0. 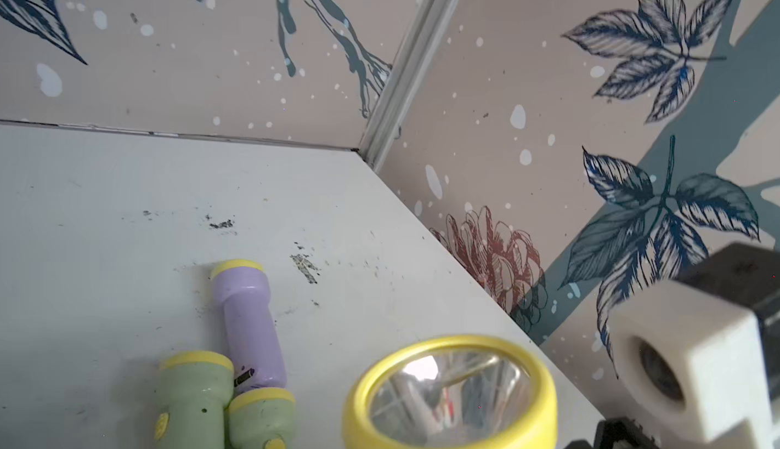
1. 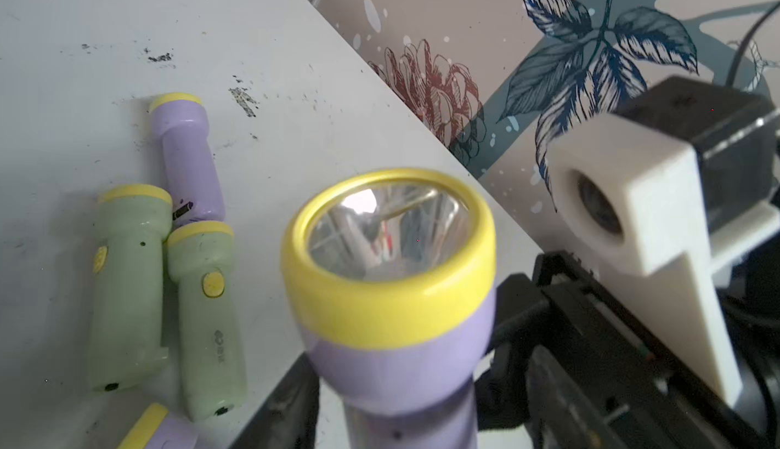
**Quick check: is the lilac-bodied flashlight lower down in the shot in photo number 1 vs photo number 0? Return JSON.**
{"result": "no"}

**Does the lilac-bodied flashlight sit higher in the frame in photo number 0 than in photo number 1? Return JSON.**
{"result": "no"}

